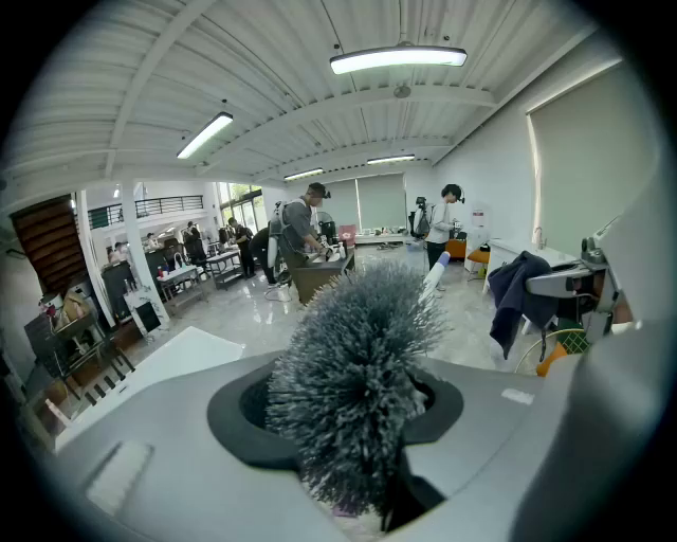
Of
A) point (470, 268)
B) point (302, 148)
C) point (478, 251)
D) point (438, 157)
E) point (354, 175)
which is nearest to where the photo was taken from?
point (478, 251)

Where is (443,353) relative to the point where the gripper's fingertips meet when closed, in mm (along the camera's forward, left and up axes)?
(1137, -985, -739)

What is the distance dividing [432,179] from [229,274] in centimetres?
683.4

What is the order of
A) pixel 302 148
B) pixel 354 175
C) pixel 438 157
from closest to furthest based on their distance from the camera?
pixel 302 148 < pixel 438 157 < pixel 354 175

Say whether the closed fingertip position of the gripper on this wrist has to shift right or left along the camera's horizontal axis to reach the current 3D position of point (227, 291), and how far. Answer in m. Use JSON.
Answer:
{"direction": "left", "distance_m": 2.506}

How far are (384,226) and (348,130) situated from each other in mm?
3701

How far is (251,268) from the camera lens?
3948mm

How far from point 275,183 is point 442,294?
20.048ft

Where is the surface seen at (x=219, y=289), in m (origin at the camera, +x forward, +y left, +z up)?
(3.346, 2.894, -0.493)

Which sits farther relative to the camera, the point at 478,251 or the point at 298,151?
the point at 298,151

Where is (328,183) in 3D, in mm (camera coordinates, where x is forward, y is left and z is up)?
(5511, 375, 3188)

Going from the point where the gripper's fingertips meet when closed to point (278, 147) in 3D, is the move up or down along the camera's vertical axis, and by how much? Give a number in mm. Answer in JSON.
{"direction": "up", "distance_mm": 2681}

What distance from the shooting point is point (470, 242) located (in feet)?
8.808

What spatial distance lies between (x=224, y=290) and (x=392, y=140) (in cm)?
527.2

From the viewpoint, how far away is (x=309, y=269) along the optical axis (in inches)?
61.10

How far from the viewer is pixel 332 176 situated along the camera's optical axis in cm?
533.6

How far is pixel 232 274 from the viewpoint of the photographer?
3.680m

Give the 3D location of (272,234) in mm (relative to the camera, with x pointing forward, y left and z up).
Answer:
(1765, 773, 408)

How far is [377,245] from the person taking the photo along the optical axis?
5560 millimetres

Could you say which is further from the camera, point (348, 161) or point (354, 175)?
point (354, 175)

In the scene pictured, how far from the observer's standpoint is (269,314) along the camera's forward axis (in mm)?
2206

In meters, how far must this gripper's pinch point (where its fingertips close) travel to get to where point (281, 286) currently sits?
3.209

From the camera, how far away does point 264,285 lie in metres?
3.336

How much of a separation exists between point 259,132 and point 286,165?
6.834 ft

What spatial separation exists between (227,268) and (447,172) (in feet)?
21.346

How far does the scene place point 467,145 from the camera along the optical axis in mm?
2400

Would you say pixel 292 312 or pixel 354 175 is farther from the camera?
pixel 354 175
